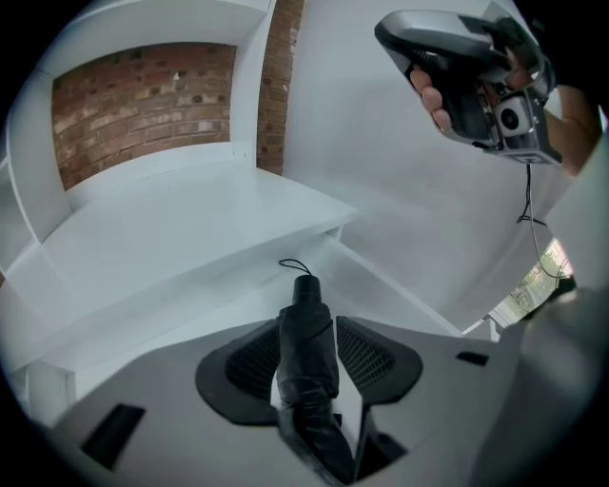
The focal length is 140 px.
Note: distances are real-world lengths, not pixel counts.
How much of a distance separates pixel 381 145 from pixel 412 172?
143 mm

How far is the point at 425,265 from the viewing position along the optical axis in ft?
1.396

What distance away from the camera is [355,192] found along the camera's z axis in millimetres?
541

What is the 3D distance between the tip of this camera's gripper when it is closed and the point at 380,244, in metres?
0.523

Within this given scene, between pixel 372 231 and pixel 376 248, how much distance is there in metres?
0.074

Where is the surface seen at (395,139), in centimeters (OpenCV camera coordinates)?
(28.9, -34.3, 35.9)

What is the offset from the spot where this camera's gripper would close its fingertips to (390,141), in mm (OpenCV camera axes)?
(270, -396, 263)

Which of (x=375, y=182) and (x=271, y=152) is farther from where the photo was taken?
(x=271, y=152)

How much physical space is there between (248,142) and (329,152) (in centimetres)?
34.2

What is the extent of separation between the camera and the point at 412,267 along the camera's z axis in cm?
46.7

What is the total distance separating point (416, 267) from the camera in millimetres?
455

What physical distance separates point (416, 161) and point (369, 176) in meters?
0.171

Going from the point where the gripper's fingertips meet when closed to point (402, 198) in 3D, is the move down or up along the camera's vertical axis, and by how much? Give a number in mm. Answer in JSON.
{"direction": "up", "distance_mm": 211}

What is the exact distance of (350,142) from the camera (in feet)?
1.541

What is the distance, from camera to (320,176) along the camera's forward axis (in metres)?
0.633

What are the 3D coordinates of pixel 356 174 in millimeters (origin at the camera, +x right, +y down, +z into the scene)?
(195, -275, 511)

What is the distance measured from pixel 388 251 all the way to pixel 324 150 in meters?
0.511

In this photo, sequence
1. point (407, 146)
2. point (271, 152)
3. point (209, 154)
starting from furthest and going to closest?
point (271, 152), point (209, 154), point (407, 146)

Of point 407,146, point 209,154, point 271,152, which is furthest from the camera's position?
point 271,152

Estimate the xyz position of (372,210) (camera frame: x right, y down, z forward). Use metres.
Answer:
(0.255, -0.132, 0.516)

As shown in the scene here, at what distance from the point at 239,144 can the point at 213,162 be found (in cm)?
13.9

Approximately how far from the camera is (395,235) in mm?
484

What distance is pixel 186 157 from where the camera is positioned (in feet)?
1.282

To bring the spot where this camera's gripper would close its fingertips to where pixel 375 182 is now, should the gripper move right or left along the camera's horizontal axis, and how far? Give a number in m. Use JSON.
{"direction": "right", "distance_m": 0.244}

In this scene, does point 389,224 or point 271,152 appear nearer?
point 389,224

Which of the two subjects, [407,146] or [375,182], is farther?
[375,182]

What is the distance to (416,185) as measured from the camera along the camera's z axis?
0.375 meters
